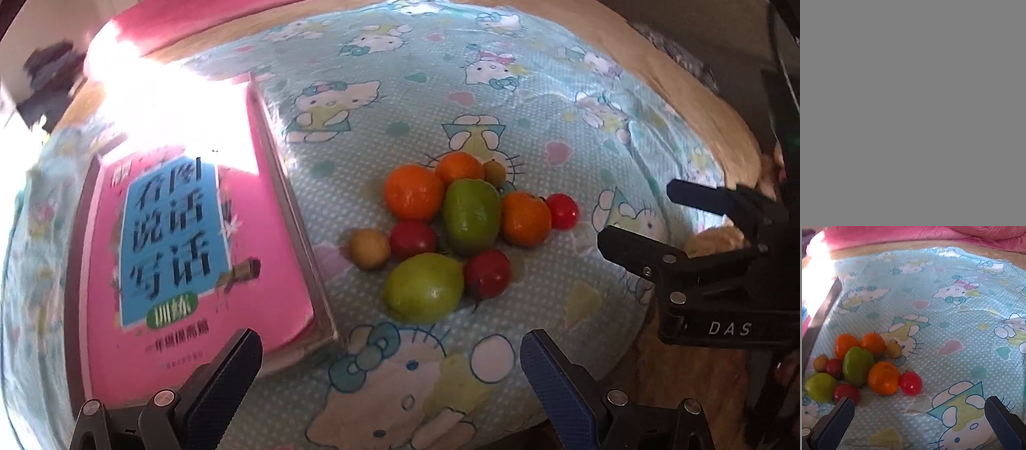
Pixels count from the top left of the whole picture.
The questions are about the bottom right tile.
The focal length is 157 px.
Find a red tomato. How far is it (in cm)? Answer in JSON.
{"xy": [910, 383], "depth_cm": 17.6}
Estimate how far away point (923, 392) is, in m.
0.18
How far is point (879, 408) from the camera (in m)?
0.17
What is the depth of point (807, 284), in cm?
32.9
